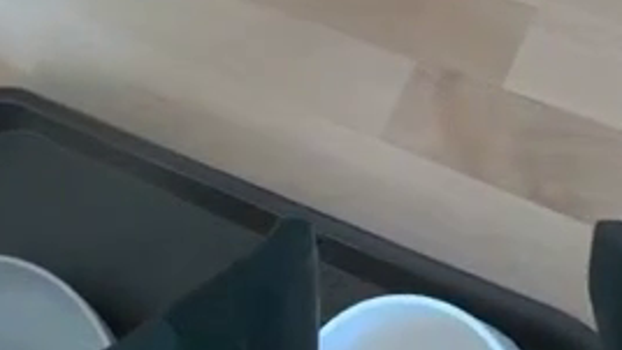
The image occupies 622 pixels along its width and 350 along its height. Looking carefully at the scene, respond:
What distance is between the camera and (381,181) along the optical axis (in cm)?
38.4

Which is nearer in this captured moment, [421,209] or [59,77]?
[421,209]

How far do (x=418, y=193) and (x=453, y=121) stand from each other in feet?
0.135

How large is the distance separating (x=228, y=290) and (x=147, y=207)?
354 millimetres

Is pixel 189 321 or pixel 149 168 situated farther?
pixel 149 168

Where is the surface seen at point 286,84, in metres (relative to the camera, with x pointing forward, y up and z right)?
(0.423, 0.051, -0.013)

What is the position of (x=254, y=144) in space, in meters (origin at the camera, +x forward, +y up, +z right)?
(0.420, 0.017, -0.030)

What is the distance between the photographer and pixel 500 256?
350mm

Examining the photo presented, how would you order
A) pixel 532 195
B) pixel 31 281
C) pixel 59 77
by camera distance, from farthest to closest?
pixel 59 77 → pixel 31 281 → pixel 532 195

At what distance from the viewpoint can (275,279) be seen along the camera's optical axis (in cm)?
8.8

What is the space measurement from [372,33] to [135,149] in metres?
0.147

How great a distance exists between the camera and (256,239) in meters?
0.397

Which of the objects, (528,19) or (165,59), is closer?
(528,19)

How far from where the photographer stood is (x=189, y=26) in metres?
0.461

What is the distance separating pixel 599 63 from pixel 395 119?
10.7 cm

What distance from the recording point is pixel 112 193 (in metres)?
0.442

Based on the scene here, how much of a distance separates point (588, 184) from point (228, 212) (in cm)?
18.4

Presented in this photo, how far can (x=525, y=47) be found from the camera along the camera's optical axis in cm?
37.3

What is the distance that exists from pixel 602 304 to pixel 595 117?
0.889ft

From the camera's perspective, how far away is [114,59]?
1.562 feet

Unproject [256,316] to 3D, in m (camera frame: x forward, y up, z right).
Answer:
(0.078, -0.014, -0.005)

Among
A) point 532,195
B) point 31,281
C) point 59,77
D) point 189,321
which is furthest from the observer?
point 59,77

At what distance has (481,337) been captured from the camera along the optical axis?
9.85 inches
